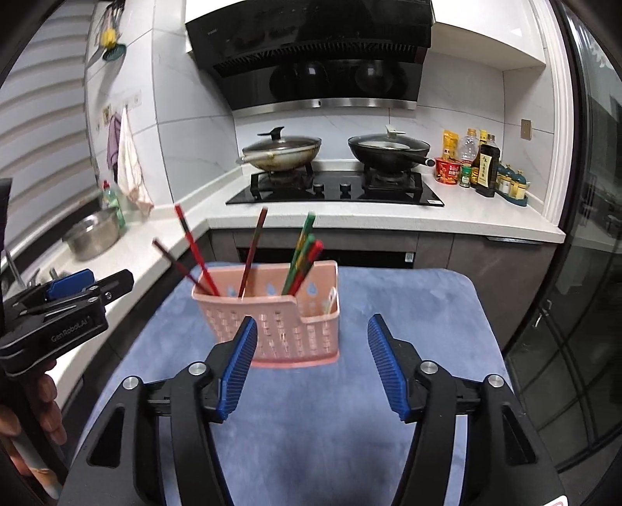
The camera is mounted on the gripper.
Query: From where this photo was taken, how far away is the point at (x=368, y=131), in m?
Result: 1.023
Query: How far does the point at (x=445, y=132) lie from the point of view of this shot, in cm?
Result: 91.8
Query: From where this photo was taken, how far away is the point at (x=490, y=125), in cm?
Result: 83.9
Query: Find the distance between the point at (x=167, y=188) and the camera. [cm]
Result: 71.1
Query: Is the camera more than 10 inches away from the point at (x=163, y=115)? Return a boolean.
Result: True
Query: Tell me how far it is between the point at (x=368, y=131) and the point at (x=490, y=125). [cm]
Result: 67.7
